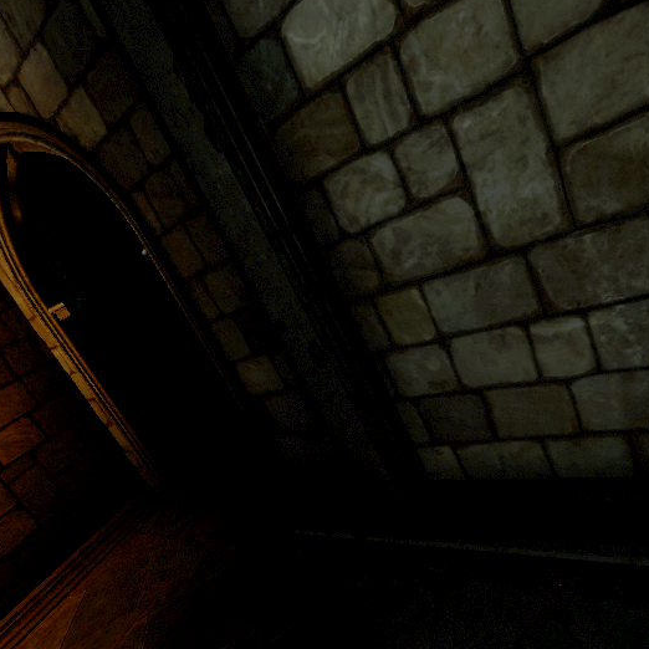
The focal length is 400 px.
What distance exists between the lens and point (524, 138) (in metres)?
1.68

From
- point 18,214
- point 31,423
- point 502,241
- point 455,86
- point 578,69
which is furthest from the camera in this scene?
point 31,423

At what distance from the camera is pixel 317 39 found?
1.91 meters

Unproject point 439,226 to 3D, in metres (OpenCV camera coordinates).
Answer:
(0.60, -0.50, 2.02)

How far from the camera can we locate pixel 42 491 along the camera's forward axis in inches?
170

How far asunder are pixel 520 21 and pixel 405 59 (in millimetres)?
466

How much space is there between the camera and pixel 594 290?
1.80 m

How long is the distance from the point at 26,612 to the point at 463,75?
556 cm

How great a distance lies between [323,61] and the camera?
194cm

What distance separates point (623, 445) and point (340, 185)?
6.80 feet

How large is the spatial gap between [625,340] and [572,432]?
2.03 feet

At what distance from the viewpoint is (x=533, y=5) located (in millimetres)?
1494

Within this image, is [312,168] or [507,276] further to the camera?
[312,168]

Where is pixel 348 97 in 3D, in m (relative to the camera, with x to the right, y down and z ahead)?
(0.13, -1.11, 1.96)

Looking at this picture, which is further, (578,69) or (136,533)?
(136,533)

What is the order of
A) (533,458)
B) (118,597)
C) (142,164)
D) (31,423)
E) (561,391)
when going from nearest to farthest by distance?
(561,391) → (533,458) → (142,164) → (118,597) → (31,423)

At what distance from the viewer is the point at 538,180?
5.65 ft

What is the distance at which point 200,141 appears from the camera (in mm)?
2232

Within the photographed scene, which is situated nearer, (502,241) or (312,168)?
(502,241)

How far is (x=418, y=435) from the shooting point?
2.69 metres

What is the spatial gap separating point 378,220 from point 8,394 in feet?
14.2

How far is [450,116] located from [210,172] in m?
1.31

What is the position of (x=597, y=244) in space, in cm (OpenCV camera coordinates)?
(122, -36, 172)
